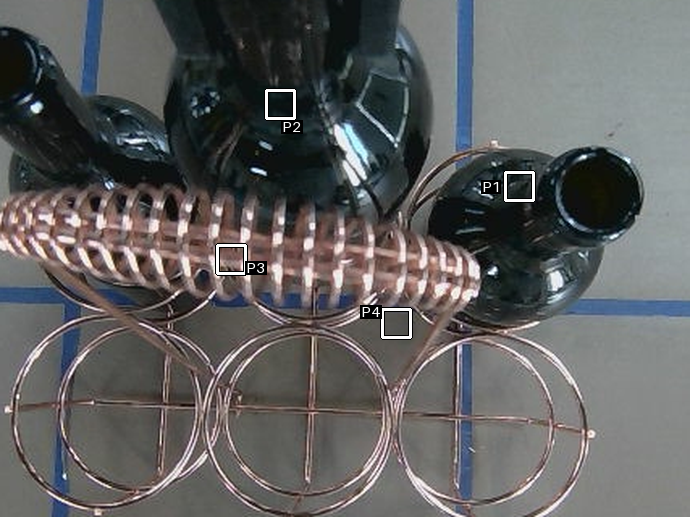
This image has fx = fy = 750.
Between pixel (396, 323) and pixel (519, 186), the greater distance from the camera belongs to pixel (396, 323).
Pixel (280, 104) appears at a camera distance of 6.8 in.
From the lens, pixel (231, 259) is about 5.1 in away.
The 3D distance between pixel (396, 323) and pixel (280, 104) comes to 11.7 in.
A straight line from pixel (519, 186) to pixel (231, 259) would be 5.2 in long.
